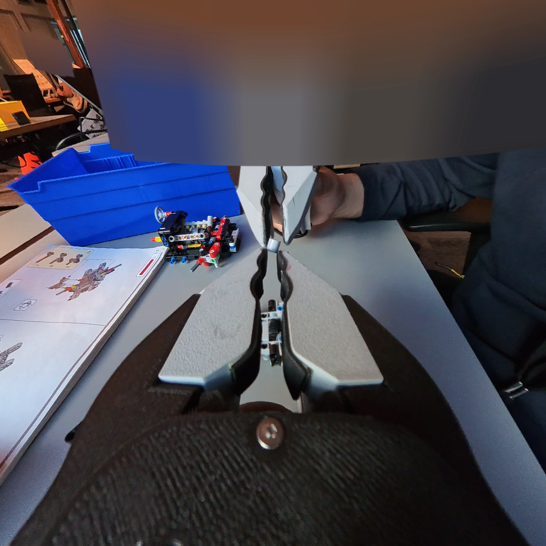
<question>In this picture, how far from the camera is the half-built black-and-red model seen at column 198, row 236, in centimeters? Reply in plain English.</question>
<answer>The depth of the half-built black-and-red model seen at column 198, row 236 is 29.6 cm.</answer>
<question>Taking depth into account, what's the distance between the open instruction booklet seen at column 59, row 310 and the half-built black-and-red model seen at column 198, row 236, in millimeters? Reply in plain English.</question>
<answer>The open instruction booklet seen at column 59, row 310 and the half-built black-and-red model seen at column 198, row 236 sit about 170 mm from each other.</answer>
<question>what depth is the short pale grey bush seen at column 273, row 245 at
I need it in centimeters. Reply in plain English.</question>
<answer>The short pale grey bush seen at column 273, row 245 lies at roughly 15.0 cm from the camera.</answer>
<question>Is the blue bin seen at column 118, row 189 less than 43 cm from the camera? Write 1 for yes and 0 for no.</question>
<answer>1</answer>
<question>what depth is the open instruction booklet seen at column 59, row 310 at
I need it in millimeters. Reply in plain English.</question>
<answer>Measured from the camera, the open instruction booklet seen at column 59, row 310 is 252 mm away.</answer>
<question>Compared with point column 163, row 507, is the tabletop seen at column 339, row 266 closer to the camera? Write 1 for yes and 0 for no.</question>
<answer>0</answer>
